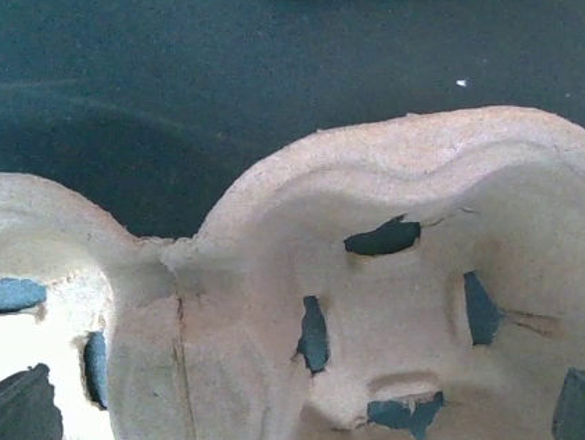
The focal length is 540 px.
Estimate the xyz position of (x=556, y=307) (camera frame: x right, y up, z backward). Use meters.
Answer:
(0.064, -0.021, -0.130)

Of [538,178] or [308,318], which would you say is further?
[308,318]

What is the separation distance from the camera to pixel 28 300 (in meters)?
0.151

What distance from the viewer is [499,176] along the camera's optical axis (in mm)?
119

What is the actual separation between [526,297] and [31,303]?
0.133m

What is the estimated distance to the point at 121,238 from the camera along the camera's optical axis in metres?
0.111

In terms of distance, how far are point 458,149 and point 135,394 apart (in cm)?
8.2

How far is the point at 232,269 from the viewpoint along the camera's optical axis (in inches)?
4.55

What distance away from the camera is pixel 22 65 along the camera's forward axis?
0.150m

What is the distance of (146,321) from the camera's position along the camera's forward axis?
0.111 meters

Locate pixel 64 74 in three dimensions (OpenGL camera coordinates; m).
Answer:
(-0.064, 0.041, -0.150)

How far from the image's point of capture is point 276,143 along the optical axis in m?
0.154

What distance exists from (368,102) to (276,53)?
29 millimetres

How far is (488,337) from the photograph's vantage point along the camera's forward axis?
0.511 feet

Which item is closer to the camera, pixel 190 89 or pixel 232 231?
pixel 232 231

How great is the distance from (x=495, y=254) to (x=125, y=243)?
9.8cm

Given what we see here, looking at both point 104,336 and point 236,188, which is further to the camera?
point 104,336

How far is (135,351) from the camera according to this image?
108 mm

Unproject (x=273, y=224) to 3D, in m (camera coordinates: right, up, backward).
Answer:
(-0.004, -0.001, -0.117)

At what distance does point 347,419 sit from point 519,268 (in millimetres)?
63

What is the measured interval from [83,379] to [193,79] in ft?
0.290
